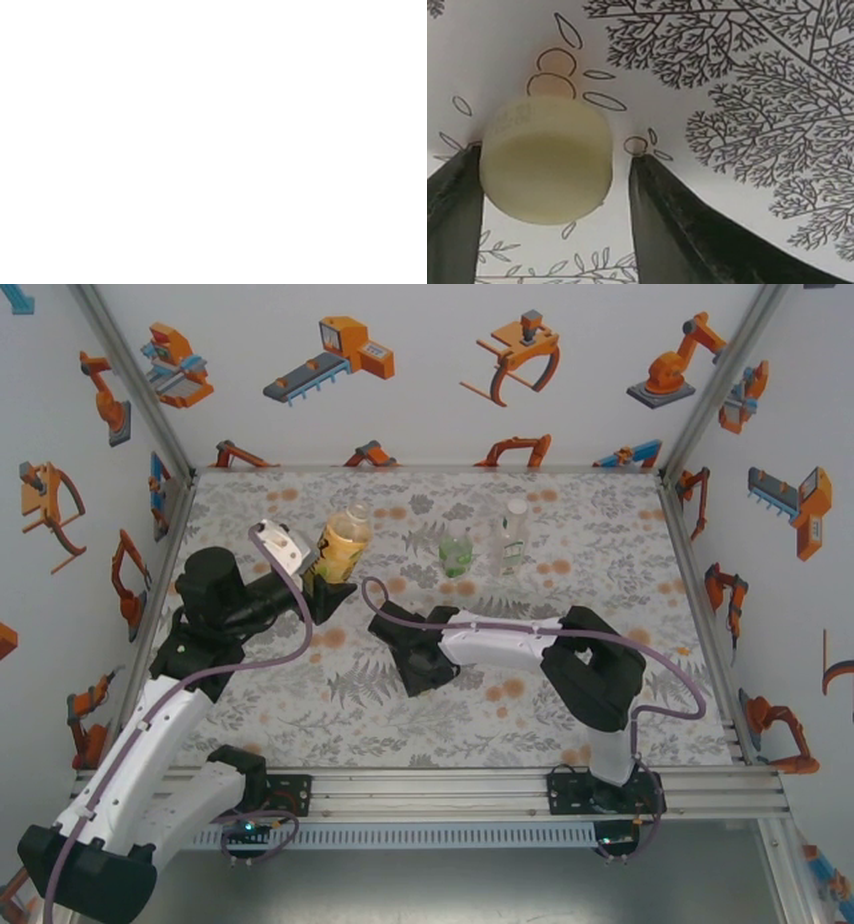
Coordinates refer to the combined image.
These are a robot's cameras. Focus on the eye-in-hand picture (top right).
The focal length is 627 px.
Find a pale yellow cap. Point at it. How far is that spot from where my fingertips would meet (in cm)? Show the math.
Where the fingertips would meet: pixel (554, 163), depth ~ 14.9 cm
Pale yellow cap: pixel (546, 158), depth ~ 13.8 cm
Ahead = object depth - fingertip depth = 13.8 - 14.9 = -1.1 cm
Right of the fingertips ~ -0.2 cm
Down from the fingertips ~ -0.3 cm
Straight-line distance = sqrt(ahead**2 + right**2 + down**2) = sqrt((-1.1)**2 + (-0.2)**2 + (-0.3)**2) = 1.2 cm
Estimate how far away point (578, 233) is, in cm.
16.3
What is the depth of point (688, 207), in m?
0.105
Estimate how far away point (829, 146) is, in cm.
14.4
